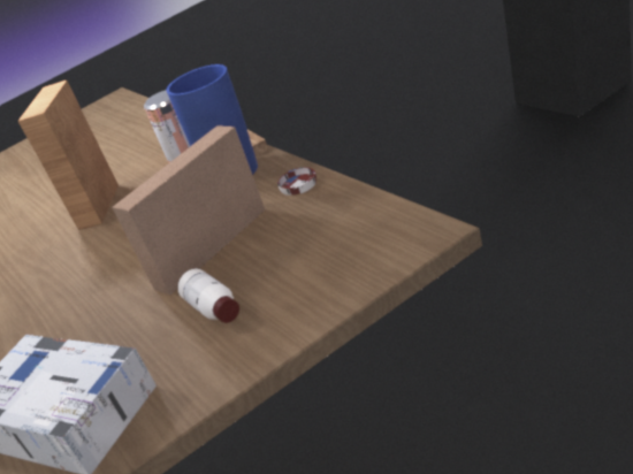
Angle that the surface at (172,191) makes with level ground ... 90 deg
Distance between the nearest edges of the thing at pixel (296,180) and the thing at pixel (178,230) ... 4.1 cm
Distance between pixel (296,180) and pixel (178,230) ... 23.7 cm
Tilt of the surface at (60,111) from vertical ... 0 deg
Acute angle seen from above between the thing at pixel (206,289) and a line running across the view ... 52 deg
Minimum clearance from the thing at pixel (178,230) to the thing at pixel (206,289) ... 4.4 cm
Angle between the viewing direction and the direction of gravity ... 58 deg
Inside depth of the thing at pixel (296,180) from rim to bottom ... 1.0 cm
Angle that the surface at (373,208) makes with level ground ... 0 deg
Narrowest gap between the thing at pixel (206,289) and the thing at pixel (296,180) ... 21.8 cm
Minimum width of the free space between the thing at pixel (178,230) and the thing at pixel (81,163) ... 25.1 cm
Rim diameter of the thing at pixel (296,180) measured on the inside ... 5.3 cm
